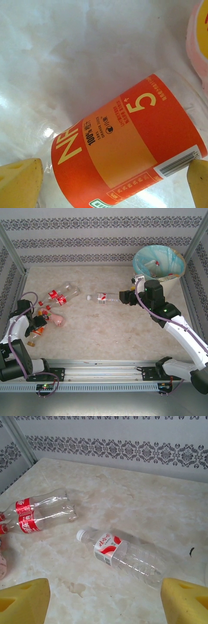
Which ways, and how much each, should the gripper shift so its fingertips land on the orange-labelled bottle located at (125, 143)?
5 mm to the right, 16 mm up, 1 mm forward

